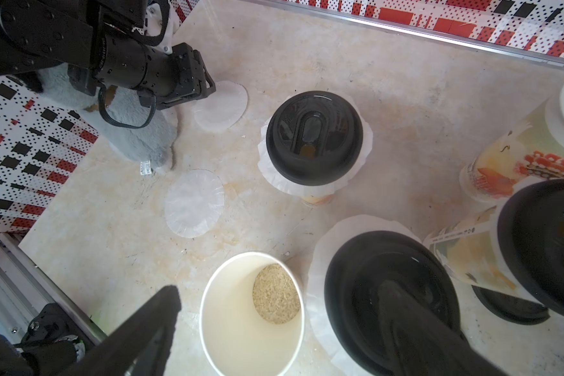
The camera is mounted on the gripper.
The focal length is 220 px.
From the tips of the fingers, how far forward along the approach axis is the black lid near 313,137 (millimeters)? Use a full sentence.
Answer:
In the gripper's forward direction, the gap from the tips to the black lid near 313,137 measures 126 mm.
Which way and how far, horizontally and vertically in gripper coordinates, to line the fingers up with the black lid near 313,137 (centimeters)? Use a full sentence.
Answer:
To center the black lid near 313,137 on the tool axis, the gripper moves 3.2 cm to the right and 3.3 cm up.
